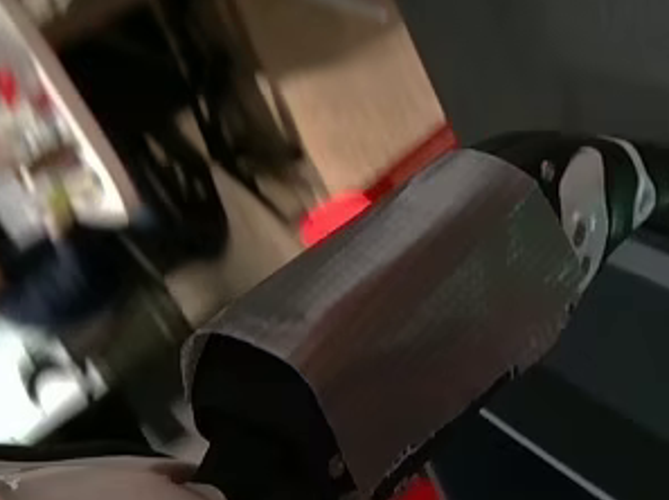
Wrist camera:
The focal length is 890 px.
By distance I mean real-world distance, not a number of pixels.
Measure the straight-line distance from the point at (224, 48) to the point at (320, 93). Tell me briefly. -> I'd say 0.51 meters.
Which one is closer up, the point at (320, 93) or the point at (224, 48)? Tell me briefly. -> It's the point at (320, 93).
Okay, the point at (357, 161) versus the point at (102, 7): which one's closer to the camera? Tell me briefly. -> The point at (102, 7) is in front.
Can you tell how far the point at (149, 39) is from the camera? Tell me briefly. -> I'd estimate 3.12 meters.
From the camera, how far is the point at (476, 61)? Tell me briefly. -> It's roughly 0.41 meters from the lens.
